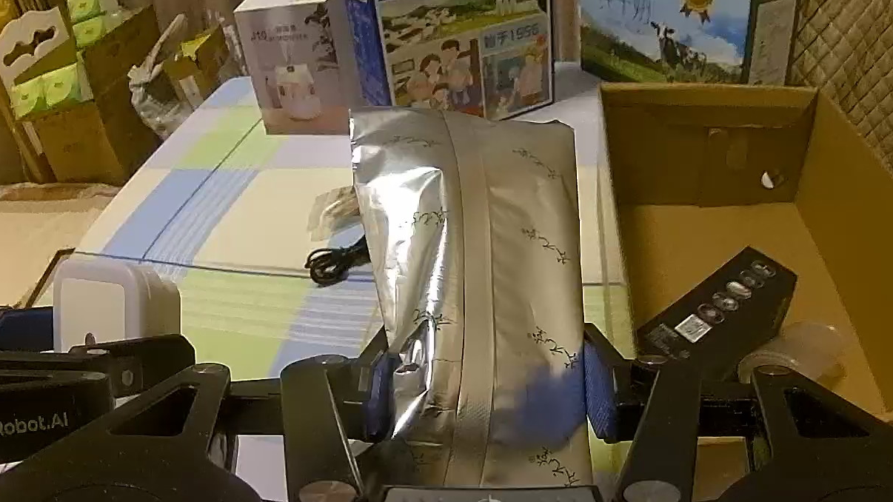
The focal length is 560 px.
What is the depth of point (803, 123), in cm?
45.1
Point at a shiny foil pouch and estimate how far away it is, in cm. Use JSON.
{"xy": [467, 206], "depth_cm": 13.6}
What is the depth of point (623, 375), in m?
0.101
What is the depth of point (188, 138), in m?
0.727
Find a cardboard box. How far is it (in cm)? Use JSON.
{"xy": [669, 6], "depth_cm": 60.4}
